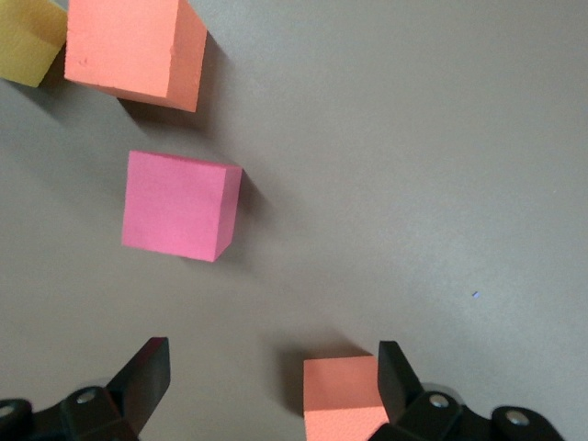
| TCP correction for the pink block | left: 6 cm / up: 7 cm |
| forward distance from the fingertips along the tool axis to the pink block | 6 cm |
